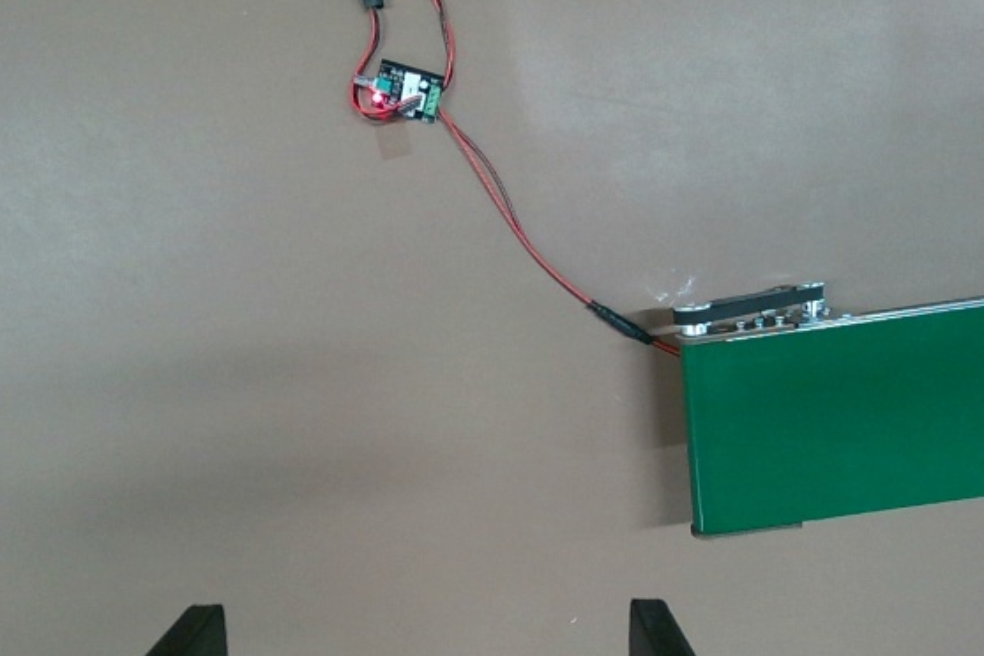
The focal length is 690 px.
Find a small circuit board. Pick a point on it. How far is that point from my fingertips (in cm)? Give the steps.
Where the fingertips would meet: at (432, 618), depth: about 16.4 cm
Small circuit board: at (401, 82), depth: about 51.0 cm
Forward = object depth - fingertip depth = 51.0 - 16.4 = 34.6 cm
Right of the fingertips: about -4.5 cm
Down from the fingertips: about -26.9 cm
Straight-line distance = sqrt(forward^2 + right^2 + down^2) = sqrt(34.6^2 + (-4.5)^2 + (-26.9)^2) = 44.1 cm
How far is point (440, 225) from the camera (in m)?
0.539
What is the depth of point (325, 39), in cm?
51.0
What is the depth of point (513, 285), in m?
0.549
